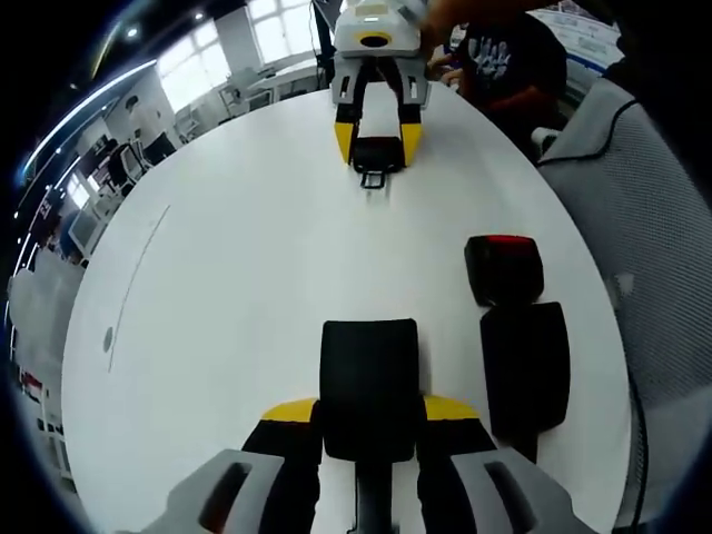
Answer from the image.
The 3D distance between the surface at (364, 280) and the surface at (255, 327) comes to 89mm.
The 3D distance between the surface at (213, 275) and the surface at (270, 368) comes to 116mm.
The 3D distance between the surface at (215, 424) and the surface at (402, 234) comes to 210mm.
